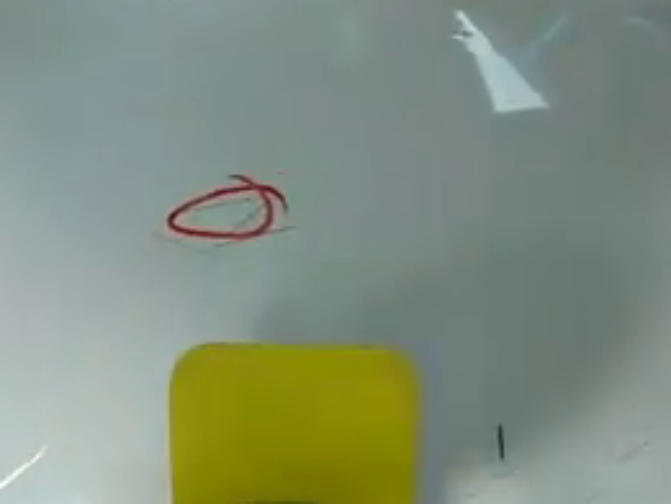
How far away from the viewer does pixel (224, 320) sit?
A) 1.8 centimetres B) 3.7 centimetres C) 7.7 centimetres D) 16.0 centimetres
D) 16.0 centimetres
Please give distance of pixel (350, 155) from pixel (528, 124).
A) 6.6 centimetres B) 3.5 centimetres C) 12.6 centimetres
A) 6.6 centimetres
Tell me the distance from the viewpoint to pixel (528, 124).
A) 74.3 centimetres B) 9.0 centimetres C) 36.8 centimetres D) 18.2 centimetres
D) 18.2 centimetres
